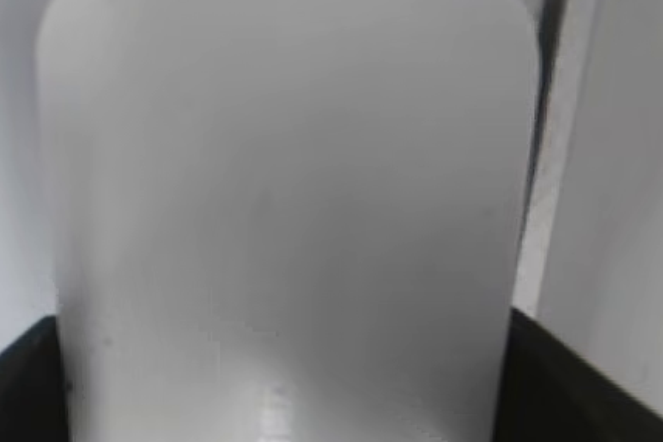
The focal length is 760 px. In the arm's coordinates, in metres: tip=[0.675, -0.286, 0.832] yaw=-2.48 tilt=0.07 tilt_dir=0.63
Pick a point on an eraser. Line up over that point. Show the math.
Eraser: at (279, 169)
Spot straight below the gripper: (275, 362)
Error right in the picture ≈ 0.001 m
Error up in the picture ≈ 0.039 m
Picture right, in the arm's axes = (cos(yaw), sin(yaw)) = (cos(-2.48), sin(-2.48)) = (-0.789, -0.614)
Picture up, in the arm's axes = (-sin(yaw), cos(yaw)) = (0.614, -0.789)
Move = error right × picture right + error up × picture up = 0.001 × (-0.789, -0.614) + 0.039 × (0.614, -0.789) = (0.023, -0.031) m
Goal = tip + move = (0.675, -0.286) + (0.023, -0.031) = (0.698, -0.317) m
Distance to move = √(0.023² + (-0.031)²) = 0.039 m
Already lined up (within 0.02 m)? 0.039 ≥ 0.02, so no
